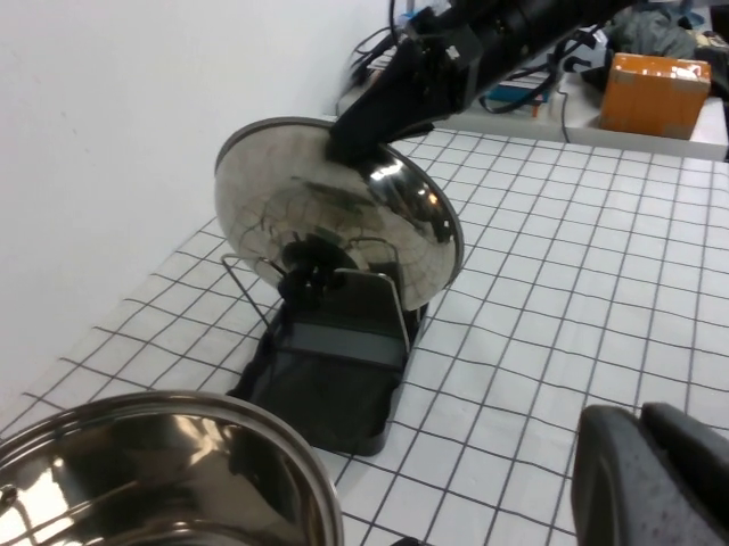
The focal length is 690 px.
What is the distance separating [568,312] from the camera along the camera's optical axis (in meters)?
0.684

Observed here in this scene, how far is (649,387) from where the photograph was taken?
59.6 cm

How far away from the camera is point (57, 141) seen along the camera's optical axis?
58.3cm

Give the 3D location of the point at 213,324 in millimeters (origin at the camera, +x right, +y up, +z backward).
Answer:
(-146, -43, -685)

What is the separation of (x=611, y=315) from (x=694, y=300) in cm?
9.1

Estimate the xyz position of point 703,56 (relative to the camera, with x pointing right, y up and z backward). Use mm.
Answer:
(510, 337, -1031)

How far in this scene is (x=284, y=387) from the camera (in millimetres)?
591

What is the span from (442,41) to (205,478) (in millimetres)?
308

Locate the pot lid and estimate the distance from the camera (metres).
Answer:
(343, 221), 0.504 metres

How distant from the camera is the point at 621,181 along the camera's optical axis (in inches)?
35.85

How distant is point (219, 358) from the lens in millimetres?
644

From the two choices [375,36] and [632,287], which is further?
[375,36]

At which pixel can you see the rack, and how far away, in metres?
(332, 364), 0.612 metres

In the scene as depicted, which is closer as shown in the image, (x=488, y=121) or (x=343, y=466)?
(x=343, y=466)

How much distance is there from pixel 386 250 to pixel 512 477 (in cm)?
19.5

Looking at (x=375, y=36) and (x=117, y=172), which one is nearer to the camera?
(x=117, y=172)

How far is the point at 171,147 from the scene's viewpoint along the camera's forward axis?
0.731 meters

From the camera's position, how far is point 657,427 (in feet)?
0.332

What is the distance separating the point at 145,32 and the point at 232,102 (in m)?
0.181
